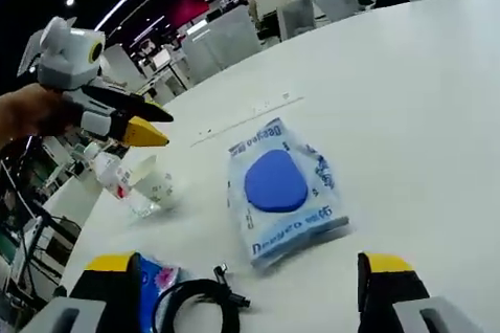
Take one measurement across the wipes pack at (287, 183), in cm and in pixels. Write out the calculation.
Physical span ≈ 13.6 cm
Edge pixels: (232, 213), (327, 163)
Span in pixels = √((327 - 232)² + (213 - 163)²) = 107 px
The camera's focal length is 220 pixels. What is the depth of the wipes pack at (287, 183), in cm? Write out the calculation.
Depth = focal length · physical span / span in pixels = 220 · 13.6 / 107 = 28.0 cm
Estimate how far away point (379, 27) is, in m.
0.563
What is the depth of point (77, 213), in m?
1.598
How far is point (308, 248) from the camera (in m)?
0.212
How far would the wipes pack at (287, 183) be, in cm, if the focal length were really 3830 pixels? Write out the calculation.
Depth = focal length · physical span / span in pixels = 3830 · 13.6 / 107 = 486.8 cm
